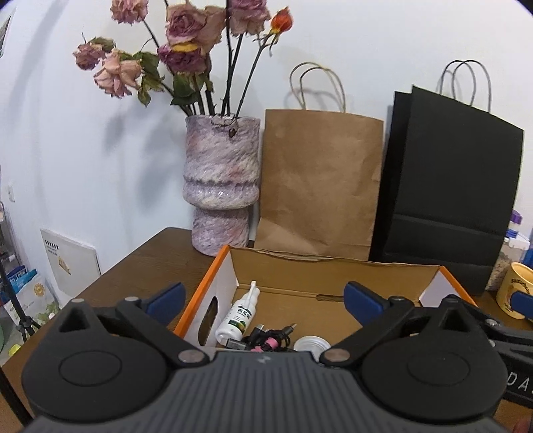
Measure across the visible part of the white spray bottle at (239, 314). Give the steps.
Actual size ≈ 2.8 cm
Edges: (229, 308), (250, 321)
Size in the image = √((250 - 229)² + (321 - 308)²) = 25 px
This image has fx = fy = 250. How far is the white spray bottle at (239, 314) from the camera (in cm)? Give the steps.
Distance from the camera = focal length · actual size / size in the image = 250 · 2.8 / 25 = 28.0 cm
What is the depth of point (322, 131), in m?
0.38
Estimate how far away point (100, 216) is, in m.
0.64
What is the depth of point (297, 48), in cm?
38.2
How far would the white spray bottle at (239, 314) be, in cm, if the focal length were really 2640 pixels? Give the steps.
Distance from the camera = focal length · actual size / size in the image = 2640 · 2.8 / 25 = 295.7 cm
